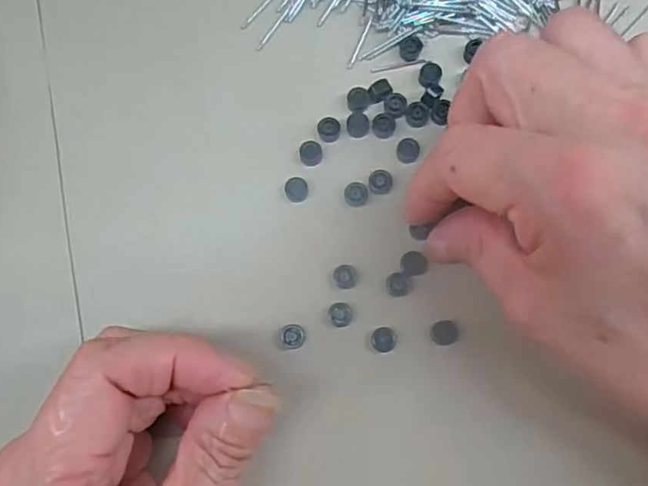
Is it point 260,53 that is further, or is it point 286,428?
point 260,53

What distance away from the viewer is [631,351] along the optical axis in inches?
5.85

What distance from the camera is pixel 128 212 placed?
0.768 ft

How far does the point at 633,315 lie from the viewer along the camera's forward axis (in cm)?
14.5

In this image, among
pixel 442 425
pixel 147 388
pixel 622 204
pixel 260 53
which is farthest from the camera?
pixel 260 53

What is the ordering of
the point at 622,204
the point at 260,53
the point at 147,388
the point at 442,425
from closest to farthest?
1. the point at 622,204
2. the point at 147,388
3. the point at 442,425
4. the point at 260,53

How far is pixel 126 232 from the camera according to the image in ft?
0.76

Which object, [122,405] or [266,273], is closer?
[122,405]

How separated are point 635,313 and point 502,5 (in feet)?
0.49

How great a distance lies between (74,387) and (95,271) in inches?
3.41

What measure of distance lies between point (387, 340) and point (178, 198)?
0.10 metres

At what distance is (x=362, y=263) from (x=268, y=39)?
10.1cm

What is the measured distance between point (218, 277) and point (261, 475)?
0.08 metres

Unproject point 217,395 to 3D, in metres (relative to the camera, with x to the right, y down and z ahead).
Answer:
(-0.031, 0.044, 0.167)

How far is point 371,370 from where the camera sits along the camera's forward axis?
21.9 centimetres

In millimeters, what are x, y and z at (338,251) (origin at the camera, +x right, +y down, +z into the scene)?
(5, 3, 227)

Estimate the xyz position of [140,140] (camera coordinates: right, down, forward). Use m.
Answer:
(-0.076, -0.042, 0.240)

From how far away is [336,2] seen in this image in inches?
9.51

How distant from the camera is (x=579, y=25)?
16.9 cm

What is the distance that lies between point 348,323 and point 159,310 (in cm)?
7.3

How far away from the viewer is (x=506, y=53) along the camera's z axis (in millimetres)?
168

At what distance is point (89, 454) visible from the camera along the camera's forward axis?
0.15m

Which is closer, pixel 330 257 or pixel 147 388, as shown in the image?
pixel 147 388
